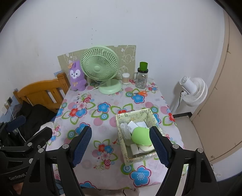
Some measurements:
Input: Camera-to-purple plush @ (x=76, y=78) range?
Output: 23.5 inches
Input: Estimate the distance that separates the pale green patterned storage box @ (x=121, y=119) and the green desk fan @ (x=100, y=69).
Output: 10.5 inches
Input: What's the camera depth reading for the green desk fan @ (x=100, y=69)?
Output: 17.6 inches
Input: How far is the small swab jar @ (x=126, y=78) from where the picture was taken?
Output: 25.9 inches
